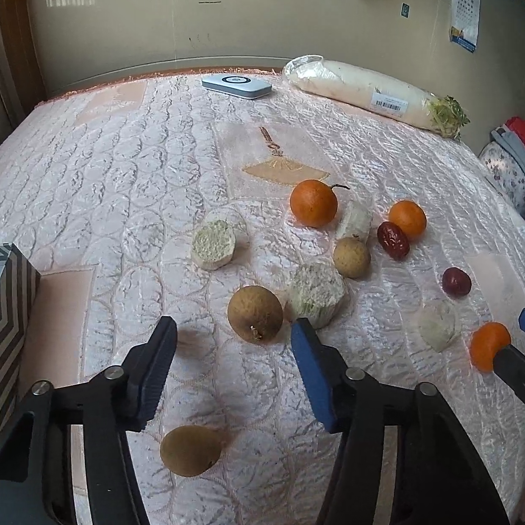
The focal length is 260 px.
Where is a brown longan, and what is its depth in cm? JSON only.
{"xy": [256, 313], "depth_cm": 11.5}
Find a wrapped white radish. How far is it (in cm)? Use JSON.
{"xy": [364, 93], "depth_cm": 28.9}
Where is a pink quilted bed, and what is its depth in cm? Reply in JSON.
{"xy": [109, 176], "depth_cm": 20.4}
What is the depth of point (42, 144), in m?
0.253
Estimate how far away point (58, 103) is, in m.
0.347
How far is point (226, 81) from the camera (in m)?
0.310
